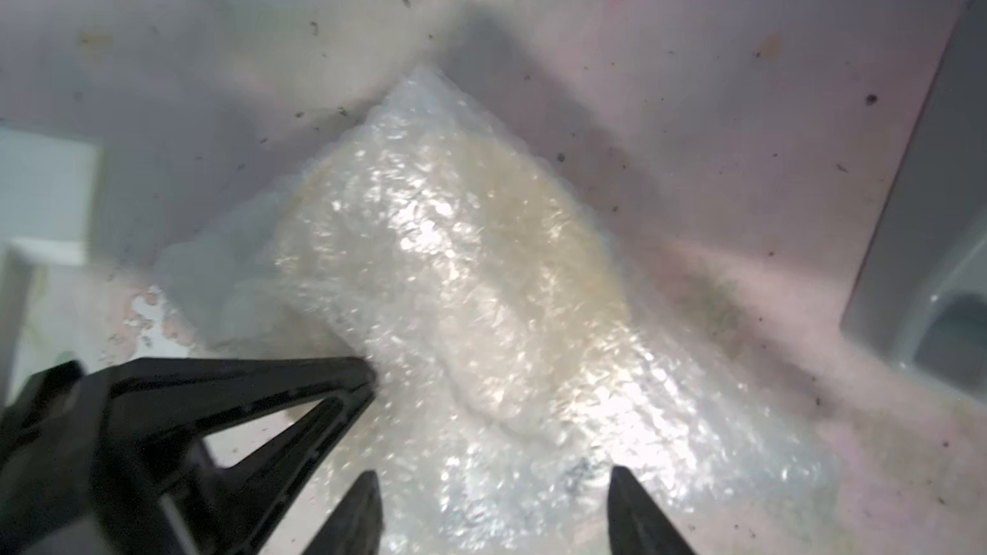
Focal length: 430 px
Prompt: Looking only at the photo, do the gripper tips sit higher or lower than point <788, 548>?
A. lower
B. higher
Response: B. higher

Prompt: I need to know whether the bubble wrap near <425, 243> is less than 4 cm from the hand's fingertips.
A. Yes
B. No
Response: B. No

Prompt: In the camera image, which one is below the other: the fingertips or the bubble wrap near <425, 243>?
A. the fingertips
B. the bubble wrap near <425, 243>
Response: A. the fingertips

